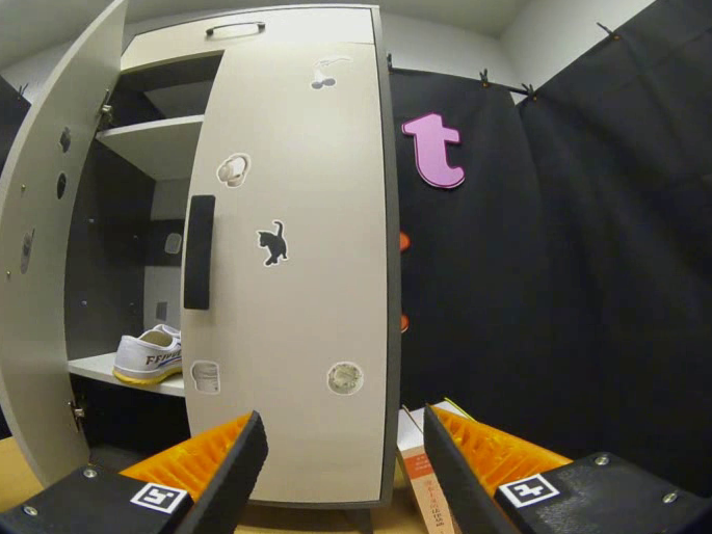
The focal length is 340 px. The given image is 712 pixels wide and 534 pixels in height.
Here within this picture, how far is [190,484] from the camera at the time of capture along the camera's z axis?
79 millimetres

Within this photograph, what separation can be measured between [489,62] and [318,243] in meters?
2.11

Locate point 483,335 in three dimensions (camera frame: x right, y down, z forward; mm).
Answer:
(358, 216, 864)

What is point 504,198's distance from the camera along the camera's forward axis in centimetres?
92.5

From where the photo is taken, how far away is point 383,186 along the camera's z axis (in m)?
0.41

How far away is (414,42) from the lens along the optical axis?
1607 millimetres

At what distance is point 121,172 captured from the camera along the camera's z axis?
533 mm

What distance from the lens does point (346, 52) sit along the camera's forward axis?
1.449 feet

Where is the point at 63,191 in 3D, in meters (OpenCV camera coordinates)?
(-0.464, -0.133, 0.363)

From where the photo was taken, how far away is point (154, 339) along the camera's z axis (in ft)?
1.46

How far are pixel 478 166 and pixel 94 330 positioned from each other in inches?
43.88

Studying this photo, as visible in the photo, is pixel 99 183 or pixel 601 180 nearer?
pixel 99 183

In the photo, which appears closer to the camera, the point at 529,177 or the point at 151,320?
the point at 151,320

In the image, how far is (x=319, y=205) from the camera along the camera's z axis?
1.320 feet

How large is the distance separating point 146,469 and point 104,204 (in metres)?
0.62

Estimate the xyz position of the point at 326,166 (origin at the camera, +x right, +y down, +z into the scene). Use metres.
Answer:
(-0.037, -0.147, 0.409)

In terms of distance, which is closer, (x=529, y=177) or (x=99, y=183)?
(x=99, y=183)

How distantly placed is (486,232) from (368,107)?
2.038 feet

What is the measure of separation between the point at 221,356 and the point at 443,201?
0.77 m

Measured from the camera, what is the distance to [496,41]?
167.1cm

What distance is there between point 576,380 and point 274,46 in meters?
1.13

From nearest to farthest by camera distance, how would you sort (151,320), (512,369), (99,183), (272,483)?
(272,483), (99,183), (151,320), (512,369)

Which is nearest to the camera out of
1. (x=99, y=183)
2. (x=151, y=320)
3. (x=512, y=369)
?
(x=99, y=183)
